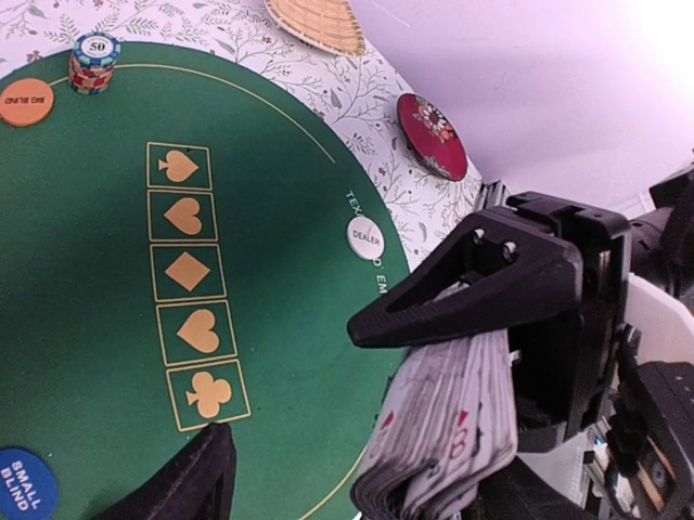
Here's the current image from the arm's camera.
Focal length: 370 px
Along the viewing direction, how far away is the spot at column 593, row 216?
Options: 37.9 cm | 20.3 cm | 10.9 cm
10.9 cm

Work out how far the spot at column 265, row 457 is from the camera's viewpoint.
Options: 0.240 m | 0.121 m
0.240 m

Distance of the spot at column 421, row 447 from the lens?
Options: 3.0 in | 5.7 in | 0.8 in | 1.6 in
3.0 in

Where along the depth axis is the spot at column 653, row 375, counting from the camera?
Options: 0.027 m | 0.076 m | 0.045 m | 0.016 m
0.076 m

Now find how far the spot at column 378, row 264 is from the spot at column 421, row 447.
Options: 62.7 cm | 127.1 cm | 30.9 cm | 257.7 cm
30.9 cm

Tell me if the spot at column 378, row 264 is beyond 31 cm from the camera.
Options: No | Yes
Yes

